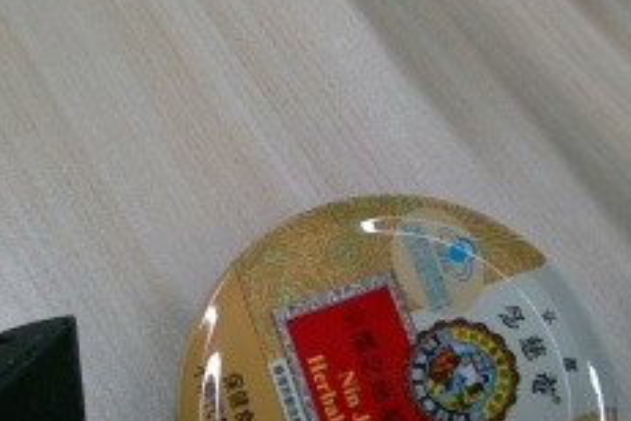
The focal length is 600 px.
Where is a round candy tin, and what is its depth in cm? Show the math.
Location: (397, 414)
Endpoints: (178, 407), (613, 407)
Apparent span = 613 - 178 = 435 px
Real span ≈ 6.9 cm
Distance from the camera = focal length * real span / apparent span = 600 * 6.9 / 435 = 9.5 cm
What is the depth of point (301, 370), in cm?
9.6
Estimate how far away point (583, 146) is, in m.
0.129
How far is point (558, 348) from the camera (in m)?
0.096
